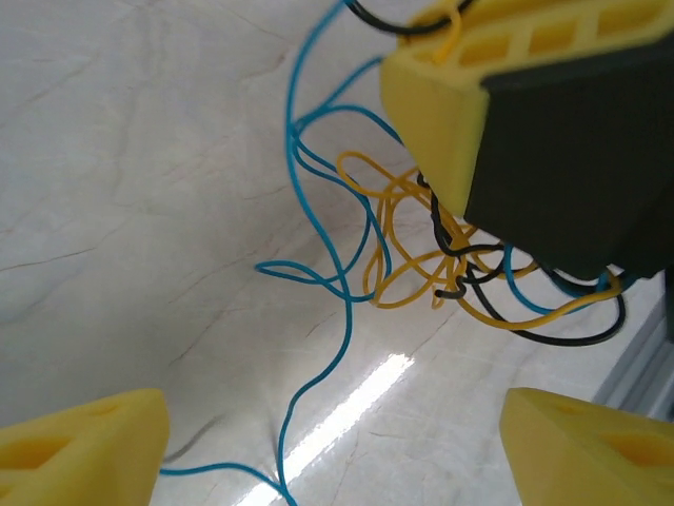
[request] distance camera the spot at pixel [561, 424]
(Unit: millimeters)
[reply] 73 millimeters
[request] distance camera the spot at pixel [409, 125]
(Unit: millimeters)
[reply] 98 millimeters
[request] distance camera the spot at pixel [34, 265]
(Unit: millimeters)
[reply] 137 millimeters
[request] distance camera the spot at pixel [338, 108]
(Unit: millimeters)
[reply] 191 millimeters
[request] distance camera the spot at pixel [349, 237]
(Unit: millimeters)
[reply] 183 millimeters
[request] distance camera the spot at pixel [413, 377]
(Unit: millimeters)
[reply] 185 millimeters
